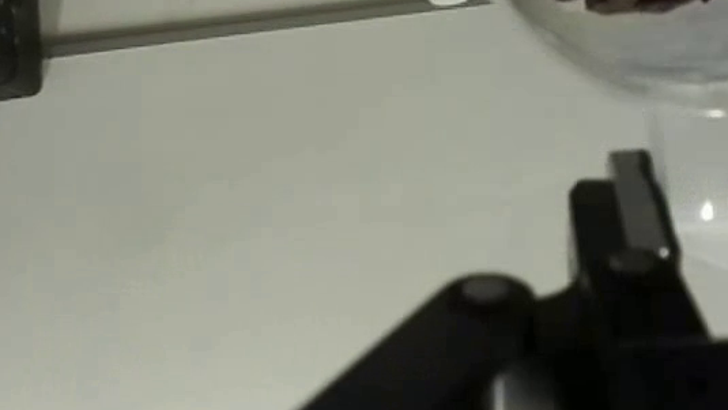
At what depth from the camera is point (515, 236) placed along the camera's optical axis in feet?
4.318

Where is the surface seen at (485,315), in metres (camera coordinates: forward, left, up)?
(0.117, -0.014, -0.013)

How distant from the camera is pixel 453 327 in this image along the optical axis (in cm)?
11.6

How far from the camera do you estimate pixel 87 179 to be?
4.422 feet

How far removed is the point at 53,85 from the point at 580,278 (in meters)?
1.296

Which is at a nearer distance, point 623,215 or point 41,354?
point 623,215

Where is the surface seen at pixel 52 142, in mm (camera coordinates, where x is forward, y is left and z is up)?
(1348, 386, 83)

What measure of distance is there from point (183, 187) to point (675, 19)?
1.212m

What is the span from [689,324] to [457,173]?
122.6 centimetres

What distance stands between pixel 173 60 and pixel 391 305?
428mm

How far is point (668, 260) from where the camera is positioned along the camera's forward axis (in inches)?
4.95

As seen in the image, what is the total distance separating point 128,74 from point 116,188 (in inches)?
5.82

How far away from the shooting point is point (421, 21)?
133.4 cm

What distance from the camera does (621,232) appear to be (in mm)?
137

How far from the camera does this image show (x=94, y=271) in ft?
4.410

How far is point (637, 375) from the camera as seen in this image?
0.100 m

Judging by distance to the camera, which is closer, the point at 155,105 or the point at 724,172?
the point at 724,172

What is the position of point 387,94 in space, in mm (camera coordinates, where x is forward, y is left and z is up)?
(1340, -32, 148)

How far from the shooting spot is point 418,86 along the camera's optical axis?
1.339m

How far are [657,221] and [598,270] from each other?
0.66 inches
